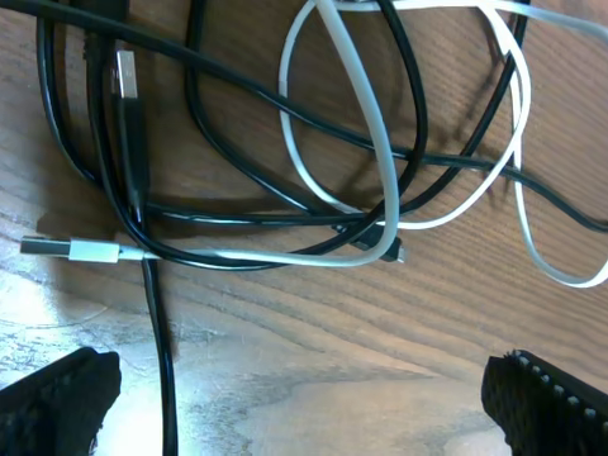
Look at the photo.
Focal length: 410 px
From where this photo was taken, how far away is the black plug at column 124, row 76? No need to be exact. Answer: 127 mm.
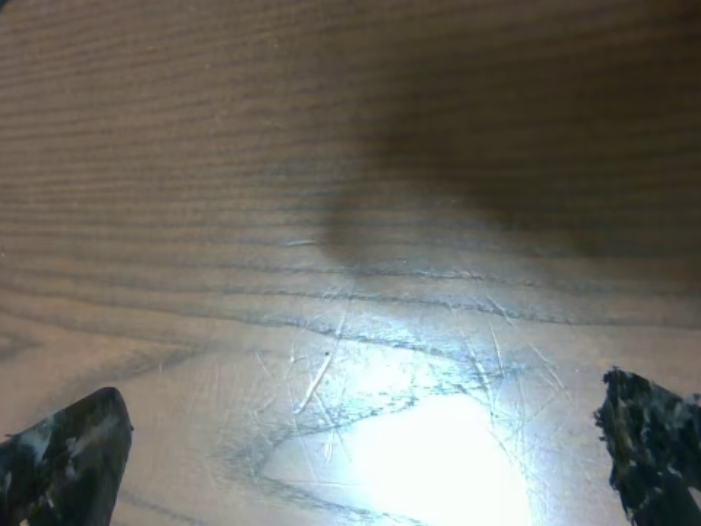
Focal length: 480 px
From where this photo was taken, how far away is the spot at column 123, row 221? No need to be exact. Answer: 174 mm.
